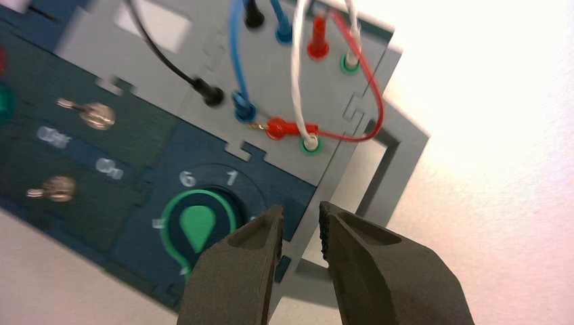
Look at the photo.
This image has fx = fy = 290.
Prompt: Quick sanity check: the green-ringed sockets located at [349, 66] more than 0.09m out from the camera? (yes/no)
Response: yes

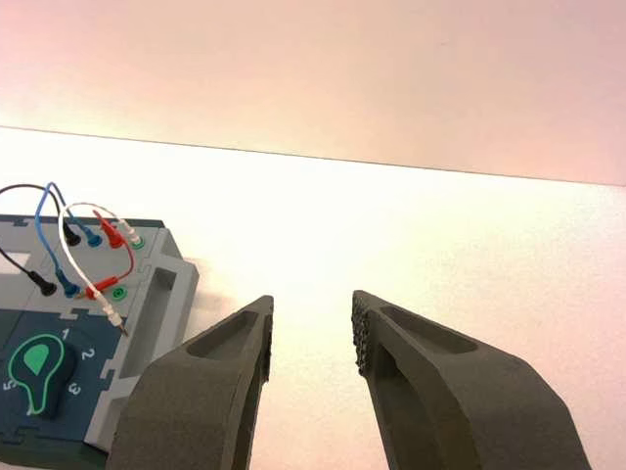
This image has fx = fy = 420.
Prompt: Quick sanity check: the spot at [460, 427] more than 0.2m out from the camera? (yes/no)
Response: no

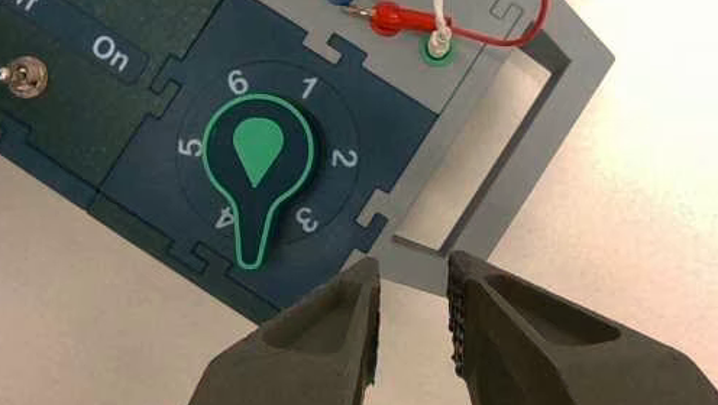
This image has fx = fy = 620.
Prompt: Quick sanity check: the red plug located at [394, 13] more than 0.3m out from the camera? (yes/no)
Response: no

